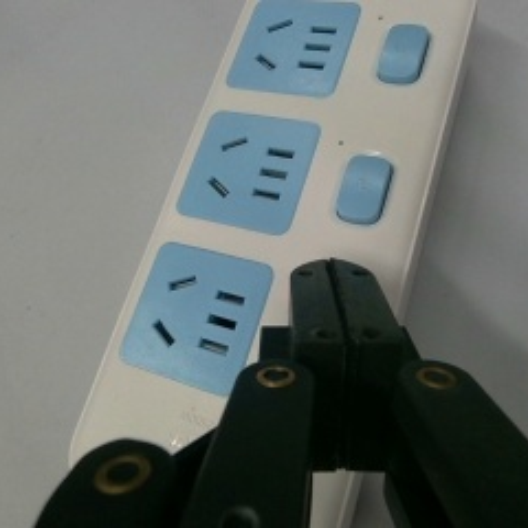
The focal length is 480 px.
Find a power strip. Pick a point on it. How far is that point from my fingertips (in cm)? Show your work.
Where the fingertips would meet: at (316, 291), depth: about 11.2 cm
Power strip: at (298, 188), depth: about 12.6 cm
Ahead = object depth - fingertip depth = 12.6 - 11.2 = 1.4 cm
Right of the fingertips: about -0.4 cm
Down from the fingertips: about -2.6 cm
Total distance = sqrt(ahead^2 + right^2 + down^2) = sqrt(1.4^2 + (-0.4)^2 + (-2.6)^2) = 3.0 cm
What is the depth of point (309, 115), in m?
0.132
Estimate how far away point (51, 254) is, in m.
0.179
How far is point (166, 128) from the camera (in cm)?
18.3
